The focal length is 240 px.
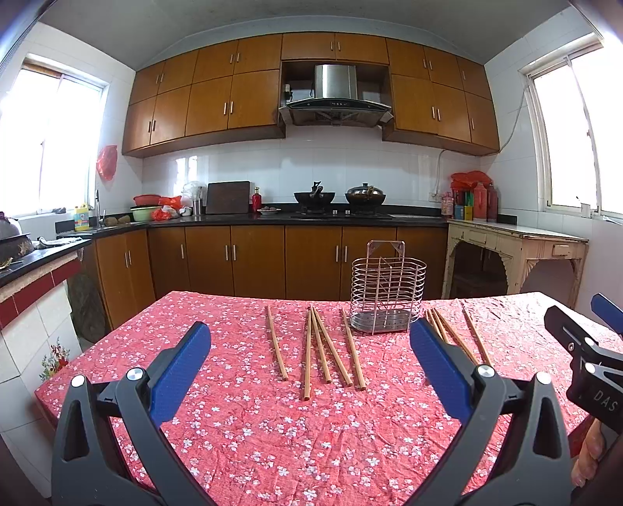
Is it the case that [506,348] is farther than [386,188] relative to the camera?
No

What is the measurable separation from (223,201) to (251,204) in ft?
0.854

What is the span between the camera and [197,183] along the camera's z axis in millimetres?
2034

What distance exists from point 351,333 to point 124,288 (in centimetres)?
163.3

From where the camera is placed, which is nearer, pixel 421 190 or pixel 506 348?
pixel 506 348

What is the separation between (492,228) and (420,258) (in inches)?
25.62

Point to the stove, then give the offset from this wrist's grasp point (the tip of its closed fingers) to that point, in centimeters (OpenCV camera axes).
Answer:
(340,214), offset (21.1, -31.1, 157.5)

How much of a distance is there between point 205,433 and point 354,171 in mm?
2102

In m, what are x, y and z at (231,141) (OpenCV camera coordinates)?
(-0.722, -1.016, 1.939)

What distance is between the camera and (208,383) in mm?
277

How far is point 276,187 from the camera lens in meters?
2.063

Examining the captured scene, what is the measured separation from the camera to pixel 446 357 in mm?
77

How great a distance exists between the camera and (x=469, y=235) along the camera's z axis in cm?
120.9

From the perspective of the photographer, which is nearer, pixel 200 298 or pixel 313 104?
pixel 200 298

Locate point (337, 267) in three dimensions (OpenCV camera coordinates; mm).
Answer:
(178, 97, 1603)

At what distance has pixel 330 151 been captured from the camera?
1.987 m

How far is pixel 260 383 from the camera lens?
0.953 feet

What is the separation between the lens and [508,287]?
83.1cm
